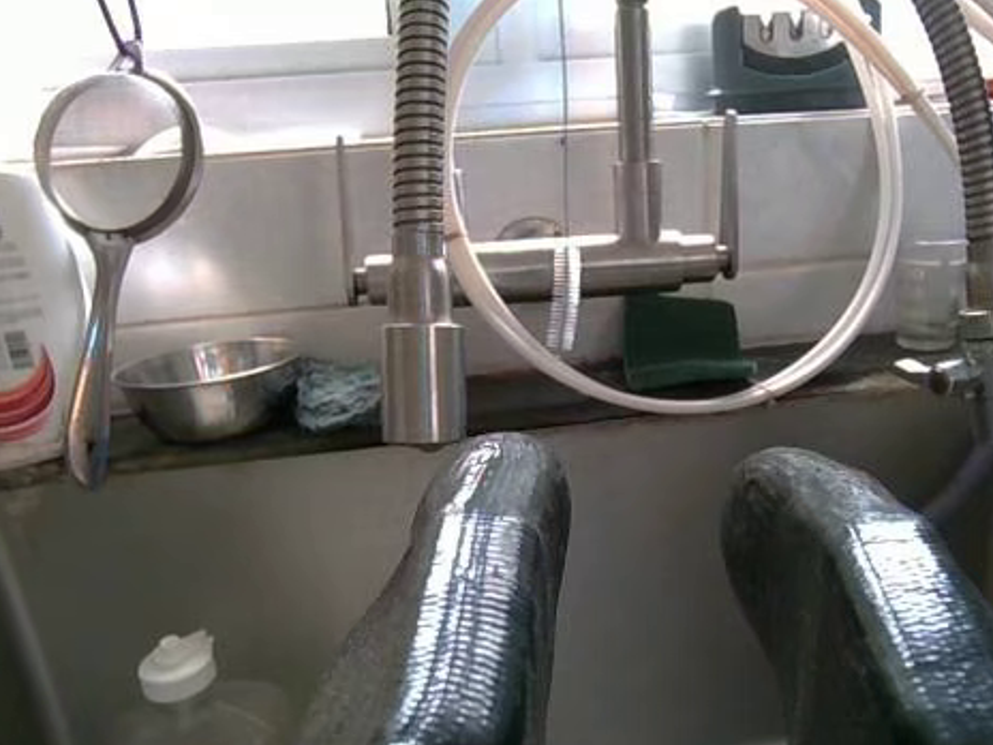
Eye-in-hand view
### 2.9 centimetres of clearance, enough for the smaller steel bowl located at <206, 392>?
nope

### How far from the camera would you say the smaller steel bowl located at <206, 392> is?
approx. 38.7 centimetres

